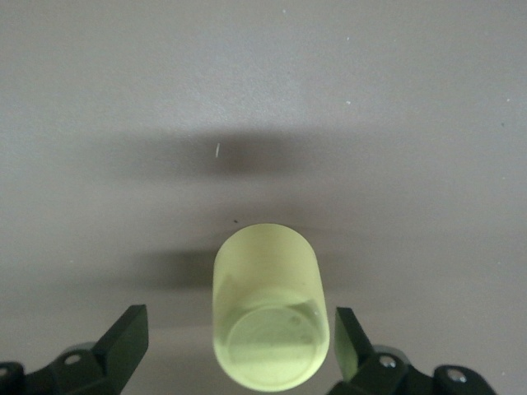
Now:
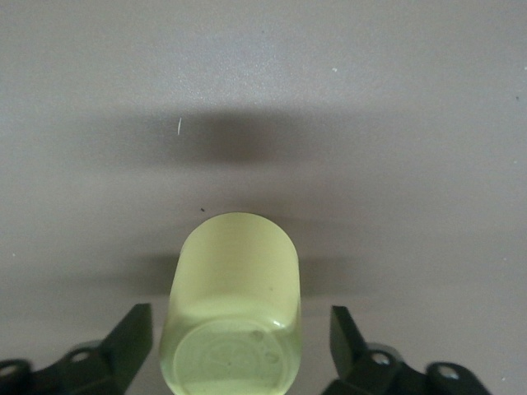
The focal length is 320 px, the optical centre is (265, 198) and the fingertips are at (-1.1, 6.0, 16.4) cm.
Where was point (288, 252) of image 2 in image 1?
[310, 255]
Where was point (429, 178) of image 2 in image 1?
[430, 192]
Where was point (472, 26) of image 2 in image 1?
[462, 67]
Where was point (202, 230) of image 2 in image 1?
[236, 238]
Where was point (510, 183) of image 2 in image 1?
[501, 196]
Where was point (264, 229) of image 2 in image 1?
[290, 236]
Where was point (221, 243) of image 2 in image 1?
[257, 248]
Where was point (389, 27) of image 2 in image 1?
[393, 68]
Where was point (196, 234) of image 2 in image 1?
[231, 242]
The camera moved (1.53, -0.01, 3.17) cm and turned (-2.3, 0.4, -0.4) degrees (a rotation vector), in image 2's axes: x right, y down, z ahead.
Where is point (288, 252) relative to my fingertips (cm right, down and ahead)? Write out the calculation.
Match in image 1: (310, 255)
Lens distortion: small
With the camera's turn undone = (310, 255) rotated by (2.3, -0.4, 0.4) degrees = (307, 242)
Disparity in x = 307 − 288 = 19 px
Pixels from centre = 307 − 265 = 42 px
Depth = (focal length × move right − pixels from centre × move ahead) ÷ disparity = (320 × 1.53 − 42 × 3.17) ÷ 19 = (489.6 − 133.14) ÷ 19 = 356.46 ÷ 19 = 18.8 cm
Right of the camera = (x − centre x) × depth ÷ focal length = (288 − 265) × 18.8 ÷ 320 = 1.4 cm
Down from the camera = (y − centre y) × depth ÷ focal length = (252 − 198) × 18.8 ÷ 320 = 3.2 cm
Offset = (right, down, depth) − fingertips = (1.4, 3.2, 18.8) − (-1.1, 6.0, 16.4) = (2.5, -2.8, 2.4) cm
Is that point where the fingertips would close? no
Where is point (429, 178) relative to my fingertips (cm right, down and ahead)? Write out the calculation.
Match in image 1: (430, 192)
Lens distortion: small
With the camera's turn undone = (430, 192) rotated by (2.3, -0.4, 0.4) degrees = (428, 180)
Disparity in y = 180 − 178 = 2 px, too small to triangulate
Estimated depth ≈ 19.4 cm
Right of the camera = (x − centre x) × depth ÷ focal length = (429 − 265) × 19.4 ÷ 320 = 9.9 cm
Down from the camera = (y − centre y) × depth ÷ focal length = (178 − 198) × 19.4 ÷ 320 = -1.2 cm
Offset = (right, down, depth) − fingertips = (9.9, -1.2, 19.4) − (-1.1, 6.0, 16.4) = (11.0, -7.2, 3.0) cm
Is that point where the fingertips would close? no
